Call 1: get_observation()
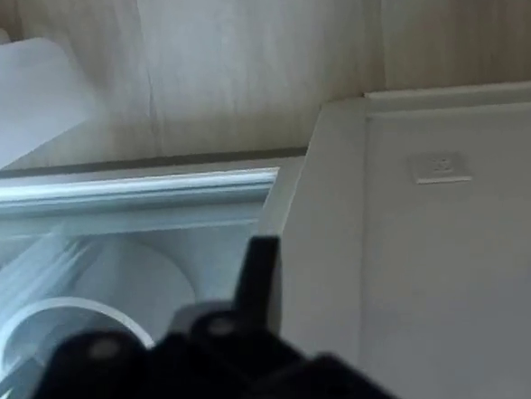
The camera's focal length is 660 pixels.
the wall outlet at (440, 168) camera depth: 82 centimetres
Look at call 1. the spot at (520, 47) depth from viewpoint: 117 centimetres
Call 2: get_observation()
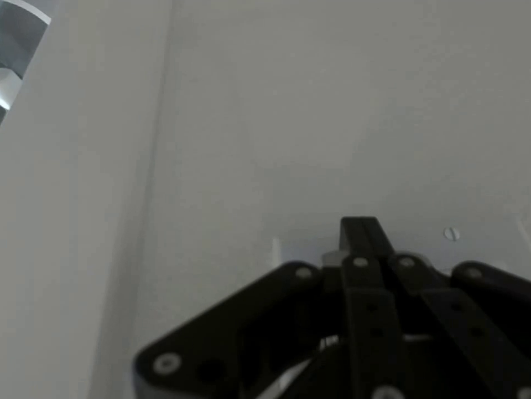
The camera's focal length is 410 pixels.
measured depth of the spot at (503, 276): 11 centimetres
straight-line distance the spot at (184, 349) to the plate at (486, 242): 15 centimetres
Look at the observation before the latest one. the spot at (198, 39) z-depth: 125 centimetres
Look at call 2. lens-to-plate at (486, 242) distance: 18 centimetres
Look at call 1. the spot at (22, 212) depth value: 140 centimetres
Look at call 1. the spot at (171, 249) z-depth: 139 centimetres
